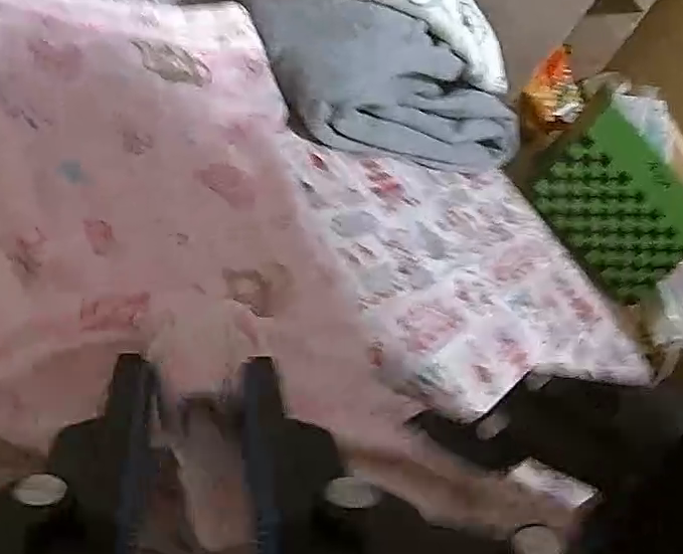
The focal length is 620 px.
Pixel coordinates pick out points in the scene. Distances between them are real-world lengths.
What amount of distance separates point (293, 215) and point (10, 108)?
14.7 cm

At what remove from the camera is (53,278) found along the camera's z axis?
19.8cm

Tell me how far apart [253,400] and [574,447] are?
0.14 metres

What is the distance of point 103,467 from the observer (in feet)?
0.28

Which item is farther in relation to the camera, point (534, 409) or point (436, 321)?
point (436, 321)

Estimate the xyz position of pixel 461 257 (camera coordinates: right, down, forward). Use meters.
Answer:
(0.082, -0.012, 0.417)

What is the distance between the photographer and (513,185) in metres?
0.60

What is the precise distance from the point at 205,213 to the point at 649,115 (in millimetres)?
461

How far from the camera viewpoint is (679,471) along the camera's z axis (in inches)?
7.40

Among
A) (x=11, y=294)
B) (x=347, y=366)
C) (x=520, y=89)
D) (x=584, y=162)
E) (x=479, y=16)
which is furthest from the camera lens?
(x=520, y=89)

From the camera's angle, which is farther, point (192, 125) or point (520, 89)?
point (520, 89)

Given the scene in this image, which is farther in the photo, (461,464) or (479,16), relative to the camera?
(479,16)

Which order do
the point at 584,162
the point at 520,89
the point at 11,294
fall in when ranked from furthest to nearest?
the point at 520,89 → the point at 584,162 → the point at 11,294

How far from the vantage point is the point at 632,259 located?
1.948ft

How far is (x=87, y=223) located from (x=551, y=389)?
0.19m

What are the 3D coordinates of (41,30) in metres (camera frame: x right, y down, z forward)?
(-0.150, -0.127, 0.272)

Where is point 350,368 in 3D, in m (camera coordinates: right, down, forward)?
(0.005, 0.041, 0.274)

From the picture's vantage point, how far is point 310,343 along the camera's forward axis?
0.864 ft

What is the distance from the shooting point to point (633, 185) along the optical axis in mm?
561

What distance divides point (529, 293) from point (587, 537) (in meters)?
0.28

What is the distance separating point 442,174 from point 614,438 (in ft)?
1.07

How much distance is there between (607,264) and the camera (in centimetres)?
60.6

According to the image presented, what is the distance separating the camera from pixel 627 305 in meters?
0.62
